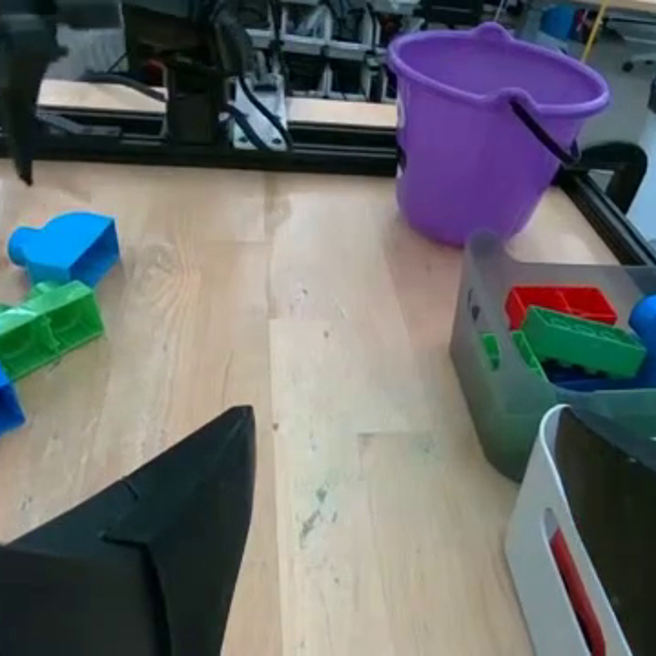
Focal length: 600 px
With the gripper opened to 0.063 m, will the green brick located at <580, 343> fit between the fingers?
a) No b) Yes

b) Yes

What's the camera depth reading for the green brick located at <580, 343>?
a) 2.875 m b) 0.683 m c) 0.333 m d) 1.401 m

c) 0.333 m

Actual length of the green brick located at <580, 343>, please.
a) 0.069 m b) 0.037 m

a) 0.069 m

